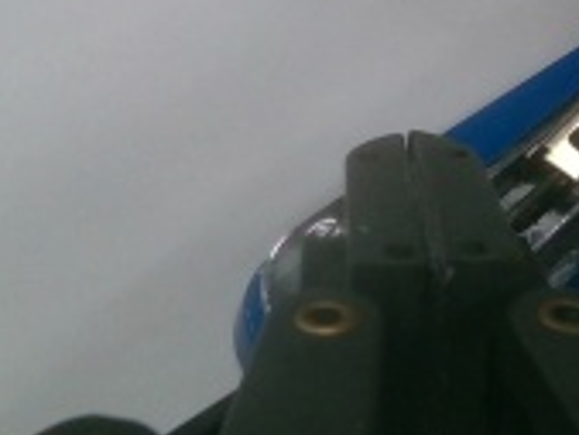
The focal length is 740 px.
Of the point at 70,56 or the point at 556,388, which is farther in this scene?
the point at 70,56

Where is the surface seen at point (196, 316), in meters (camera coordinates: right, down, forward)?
(-0.016, 0.018, 0.137)

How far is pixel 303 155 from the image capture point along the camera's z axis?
159 millimetres

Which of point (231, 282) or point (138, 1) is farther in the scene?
point (138, 1)

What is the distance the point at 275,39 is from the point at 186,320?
0.079 m

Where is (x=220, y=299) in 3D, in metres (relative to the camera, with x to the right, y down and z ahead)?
(-0.012, 0.015, 0.139)

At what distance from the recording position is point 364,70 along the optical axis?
0.575 ft

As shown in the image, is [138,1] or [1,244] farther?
[138,1]

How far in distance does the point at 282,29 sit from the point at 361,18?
0.068 feet

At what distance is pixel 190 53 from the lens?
0.589 ft

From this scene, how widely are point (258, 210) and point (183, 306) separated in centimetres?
2.5

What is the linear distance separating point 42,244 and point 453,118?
9.1 cm

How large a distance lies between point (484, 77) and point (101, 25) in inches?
3.78

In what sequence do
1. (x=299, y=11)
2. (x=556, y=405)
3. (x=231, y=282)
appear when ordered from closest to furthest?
(x=556, y=405) < (x=231, y=282) < (x=299, y=11)

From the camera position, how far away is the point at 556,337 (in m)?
0.067

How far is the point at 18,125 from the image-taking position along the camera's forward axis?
0.165 metres

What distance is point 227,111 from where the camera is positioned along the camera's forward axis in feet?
0.549

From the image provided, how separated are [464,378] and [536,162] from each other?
50 mm

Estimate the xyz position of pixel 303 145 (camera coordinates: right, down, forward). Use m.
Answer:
(0.003, -0.016, 0.161)

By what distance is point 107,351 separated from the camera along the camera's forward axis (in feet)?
0.437

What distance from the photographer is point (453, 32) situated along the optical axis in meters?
0.184

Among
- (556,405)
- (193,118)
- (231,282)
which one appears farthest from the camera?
(193,118)

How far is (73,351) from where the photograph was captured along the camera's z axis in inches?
5.25
